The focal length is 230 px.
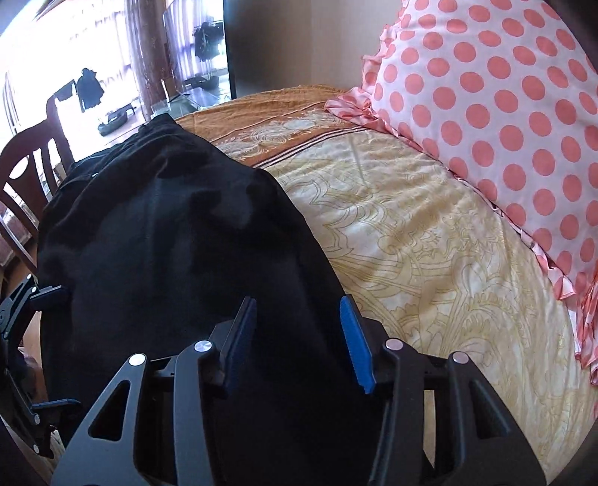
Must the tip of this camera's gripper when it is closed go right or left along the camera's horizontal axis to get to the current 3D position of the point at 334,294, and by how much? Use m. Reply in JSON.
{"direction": "right", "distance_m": 0.019}

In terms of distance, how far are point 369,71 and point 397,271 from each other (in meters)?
0.35

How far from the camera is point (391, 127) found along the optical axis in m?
0.27

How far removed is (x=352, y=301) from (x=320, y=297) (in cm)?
2.5

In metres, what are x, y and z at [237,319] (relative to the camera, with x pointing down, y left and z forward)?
(0.032, 0.026, 0.090)

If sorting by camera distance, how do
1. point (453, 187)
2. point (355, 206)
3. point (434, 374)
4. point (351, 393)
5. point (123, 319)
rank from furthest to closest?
1. point (453, 187)
2. point (355, 206)
3. point (123, 319)
4. point (351, 393)
5. point (434, 374)

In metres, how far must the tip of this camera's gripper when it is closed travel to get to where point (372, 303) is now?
0.04

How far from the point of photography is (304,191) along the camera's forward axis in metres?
0.20

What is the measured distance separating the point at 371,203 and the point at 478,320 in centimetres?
12.8

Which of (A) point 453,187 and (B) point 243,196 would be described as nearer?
(B) point 243,196

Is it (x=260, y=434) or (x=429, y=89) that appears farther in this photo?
(x=429, y=89)

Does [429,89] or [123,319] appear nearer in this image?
[123,319]

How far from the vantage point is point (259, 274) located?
12.9 centimetres

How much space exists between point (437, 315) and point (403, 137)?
235mm

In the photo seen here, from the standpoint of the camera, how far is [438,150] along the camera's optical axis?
0.717 ft

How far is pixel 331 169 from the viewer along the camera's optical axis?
0.21 m

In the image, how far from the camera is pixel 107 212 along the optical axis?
17.3 centimetres

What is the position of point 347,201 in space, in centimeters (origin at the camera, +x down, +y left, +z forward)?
(-3.4, -4.0, 18.6)

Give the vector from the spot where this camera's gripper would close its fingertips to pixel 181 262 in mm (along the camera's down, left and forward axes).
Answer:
(-24, 76, 4)

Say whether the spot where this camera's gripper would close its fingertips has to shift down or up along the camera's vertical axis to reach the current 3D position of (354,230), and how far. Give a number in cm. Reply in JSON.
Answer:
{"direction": "up", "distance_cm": 4.6}

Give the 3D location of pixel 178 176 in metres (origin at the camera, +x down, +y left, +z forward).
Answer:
(-0.061, 0.110, 0.186)

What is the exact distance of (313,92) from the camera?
37.3 centimetres

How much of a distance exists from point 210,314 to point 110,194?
0.19 metres

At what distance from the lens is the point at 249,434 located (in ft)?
0.25

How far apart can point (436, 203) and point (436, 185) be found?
3.0 centimetres

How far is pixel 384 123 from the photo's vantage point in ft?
0.92

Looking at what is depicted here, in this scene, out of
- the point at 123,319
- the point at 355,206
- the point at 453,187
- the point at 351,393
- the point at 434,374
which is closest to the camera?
the point at 434,374
